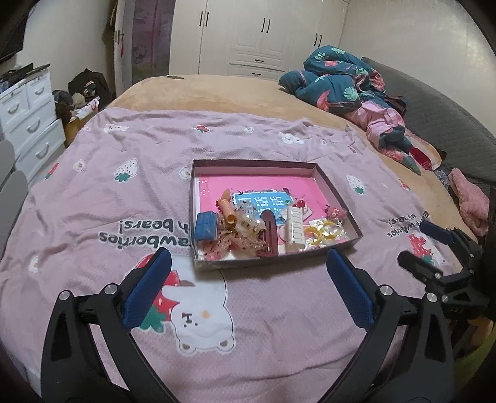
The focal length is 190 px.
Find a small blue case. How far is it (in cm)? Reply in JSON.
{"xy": [205, 227], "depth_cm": 27.4}
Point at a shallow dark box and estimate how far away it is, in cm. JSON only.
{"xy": [273, 162], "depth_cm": 43.5}
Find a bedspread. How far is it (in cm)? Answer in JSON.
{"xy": [92, 186], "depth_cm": 30.4}
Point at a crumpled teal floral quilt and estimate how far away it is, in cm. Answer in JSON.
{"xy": [338, 81], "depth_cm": 97.2}
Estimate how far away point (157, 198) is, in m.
0.325
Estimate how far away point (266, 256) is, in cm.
25.4
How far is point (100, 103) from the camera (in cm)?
134.0
